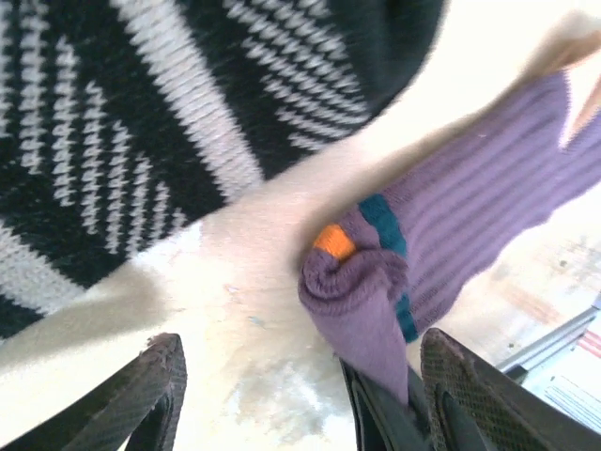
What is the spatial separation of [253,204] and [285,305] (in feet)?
0.15

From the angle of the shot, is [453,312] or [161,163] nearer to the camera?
[161,163]

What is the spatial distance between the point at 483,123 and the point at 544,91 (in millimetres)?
28

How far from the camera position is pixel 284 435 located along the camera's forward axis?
0.17m

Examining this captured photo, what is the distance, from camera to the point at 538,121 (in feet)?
0.46

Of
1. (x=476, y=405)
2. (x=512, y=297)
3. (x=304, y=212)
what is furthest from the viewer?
(x=512, y=297)

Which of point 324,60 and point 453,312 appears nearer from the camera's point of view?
point 324,60

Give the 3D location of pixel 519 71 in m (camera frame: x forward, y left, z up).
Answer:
(0.146, -0.090, 0.061)

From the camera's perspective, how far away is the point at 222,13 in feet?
0.22

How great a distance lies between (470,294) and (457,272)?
83 mm

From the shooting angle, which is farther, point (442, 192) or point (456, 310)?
point (456, 310)

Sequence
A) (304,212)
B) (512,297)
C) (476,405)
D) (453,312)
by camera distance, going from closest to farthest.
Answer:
(476,405) → (304,212) → (453,312) → (512,297)

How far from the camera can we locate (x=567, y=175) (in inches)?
6.81

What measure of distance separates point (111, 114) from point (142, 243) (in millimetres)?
29

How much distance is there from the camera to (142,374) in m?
0.07

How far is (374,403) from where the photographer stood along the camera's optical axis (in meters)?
0.13

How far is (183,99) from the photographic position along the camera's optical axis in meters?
0.07

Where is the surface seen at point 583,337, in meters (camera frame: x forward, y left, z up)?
(0.504, -0.400, -0.160)

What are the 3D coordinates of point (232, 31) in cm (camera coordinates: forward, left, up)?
(6.9, 1.2, 3.6)

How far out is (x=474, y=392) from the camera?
0.07m

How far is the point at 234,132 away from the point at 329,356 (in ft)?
0.39

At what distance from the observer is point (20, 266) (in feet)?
0.23
